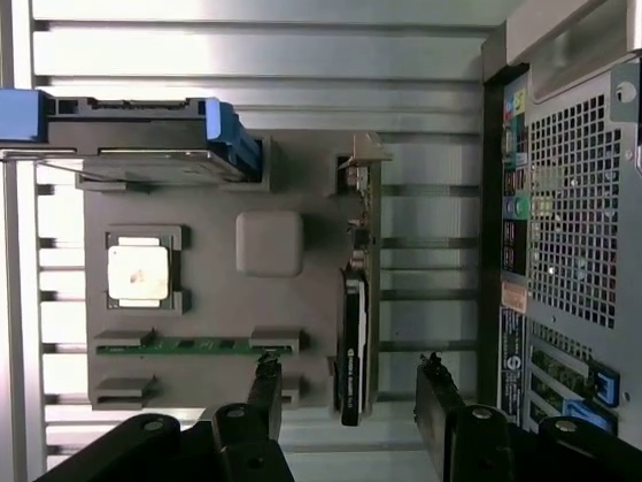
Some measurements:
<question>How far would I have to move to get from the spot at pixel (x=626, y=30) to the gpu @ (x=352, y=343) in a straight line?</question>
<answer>approximately 20.2 centimetres</answer>
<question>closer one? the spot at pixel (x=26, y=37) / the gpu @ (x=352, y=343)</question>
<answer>the gpu @ (x=352, y=343)</answer>
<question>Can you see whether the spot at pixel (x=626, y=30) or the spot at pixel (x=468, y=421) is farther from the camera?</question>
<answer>the spot at pixel (x=626, y=30)</answer>
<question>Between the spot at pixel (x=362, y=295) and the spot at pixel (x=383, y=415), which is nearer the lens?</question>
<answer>the spot at pixel (x=362, y=295)</answer>
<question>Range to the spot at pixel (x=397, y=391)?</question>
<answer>approximately 35.1 centimetres</answer>
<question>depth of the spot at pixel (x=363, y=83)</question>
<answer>approximately 33.8 centimetres</answer>
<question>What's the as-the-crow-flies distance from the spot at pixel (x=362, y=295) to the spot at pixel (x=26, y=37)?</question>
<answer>approximately 31.1 centimetres</answer>
